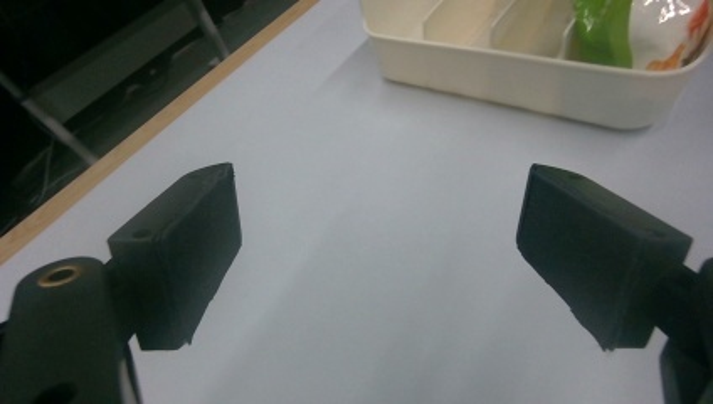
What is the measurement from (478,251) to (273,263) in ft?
0.419

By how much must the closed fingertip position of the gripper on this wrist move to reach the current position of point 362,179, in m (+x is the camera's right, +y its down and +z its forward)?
(-0.001, -0.012, 0.157)

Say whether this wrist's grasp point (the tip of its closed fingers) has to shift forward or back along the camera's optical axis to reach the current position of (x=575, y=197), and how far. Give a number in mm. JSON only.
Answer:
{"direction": "back", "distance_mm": 25}

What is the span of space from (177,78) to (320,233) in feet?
6.642

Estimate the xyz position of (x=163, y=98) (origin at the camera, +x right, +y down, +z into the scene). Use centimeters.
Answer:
(-95.6, -51.5, 180.0)

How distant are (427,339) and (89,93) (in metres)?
1.723

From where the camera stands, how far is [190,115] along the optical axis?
1.243ft

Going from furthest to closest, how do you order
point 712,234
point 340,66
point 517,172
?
1. point 340,66
2. point 517,172
3. point 712,234

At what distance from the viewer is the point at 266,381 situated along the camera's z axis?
0.192m

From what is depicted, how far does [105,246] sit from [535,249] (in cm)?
31.1

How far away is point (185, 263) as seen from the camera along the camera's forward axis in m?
0.074

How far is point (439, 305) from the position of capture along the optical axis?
0.196 meters

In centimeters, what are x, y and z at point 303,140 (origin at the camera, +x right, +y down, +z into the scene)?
(-4.5, -5.2, 30.8)

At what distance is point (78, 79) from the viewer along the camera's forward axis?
1.378m

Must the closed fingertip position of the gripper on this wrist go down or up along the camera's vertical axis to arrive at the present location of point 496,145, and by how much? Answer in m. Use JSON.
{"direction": "up", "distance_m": 0.035}

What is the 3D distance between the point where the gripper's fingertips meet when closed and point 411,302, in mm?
113

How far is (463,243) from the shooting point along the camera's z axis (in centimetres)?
21.6

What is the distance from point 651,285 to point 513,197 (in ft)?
0.541

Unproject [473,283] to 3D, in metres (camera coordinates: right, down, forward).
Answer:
(0.064, 0.044, 0.199)

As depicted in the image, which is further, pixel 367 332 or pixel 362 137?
pixel 362 137

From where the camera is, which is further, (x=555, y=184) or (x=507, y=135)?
(x=507, y=135)

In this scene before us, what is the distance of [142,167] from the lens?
33.8cm

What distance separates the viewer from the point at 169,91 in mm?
1834

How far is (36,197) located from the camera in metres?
1.460

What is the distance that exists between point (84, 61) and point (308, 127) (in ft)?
5.059

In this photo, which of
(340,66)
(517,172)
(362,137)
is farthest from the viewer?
(340,66)

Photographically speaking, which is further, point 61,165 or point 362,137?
point 61,165
